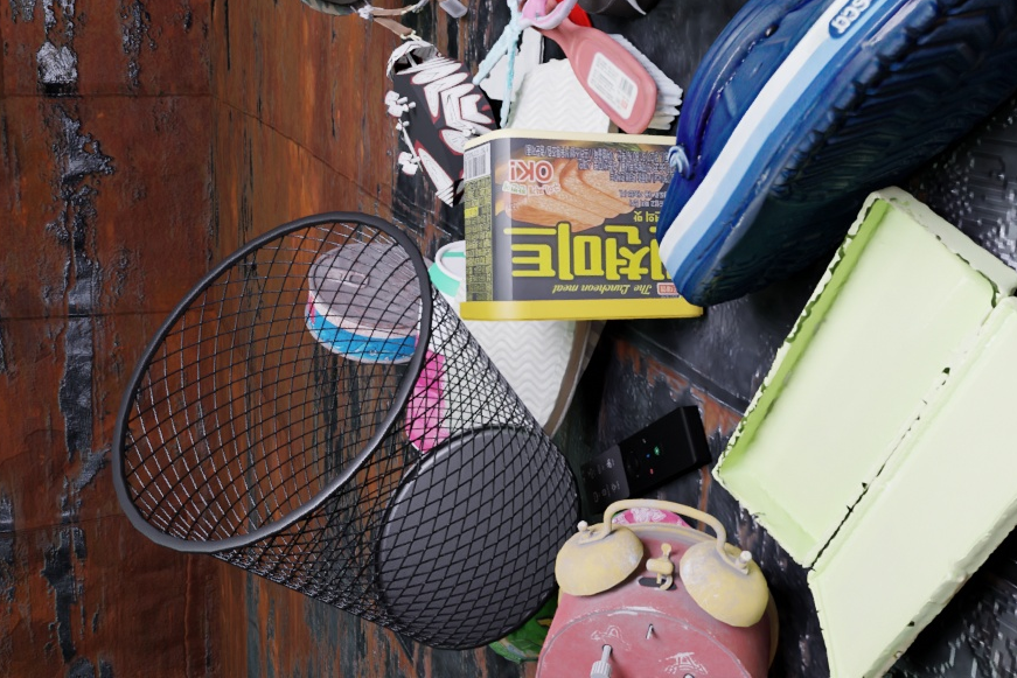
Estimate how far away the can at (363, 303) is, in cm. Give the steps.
Edge pixels: (363, 242), (363, 362)
Real span across the line of sight ≈ 11.2 cm
Apparent span = 362 − 242 = 120 px
Focal length ≈ 1070 px
Distance from the camera = focal length × real span ÷ apparent span = 1070 × 11.2 ÷ 120 = 99.9 cm
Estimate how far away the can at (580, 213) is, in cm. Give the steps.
Edge pixels: (460, 310), (702, 310)
Real span across the line of sight ≈ 13.7 cm
Apparent span = 702 − 460 = 242 px
Distance from the camera = focal length × real span ÷ apparent span = 1070 × 13.7 ÷ 242 = 60.6 cm
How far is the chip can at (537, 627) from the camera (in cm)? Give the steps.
Edge pixels: (499, 654), (664, 510)
Real span across the line of sight ≈ 14.3 cm
Apparent span = √((664 − 499)² + (654 − 510)²) = 219 px
Distance from the camera = focal length × real span ÷ apparent span = 1070 × 14.3 ÷ 219 = 69.9 cm
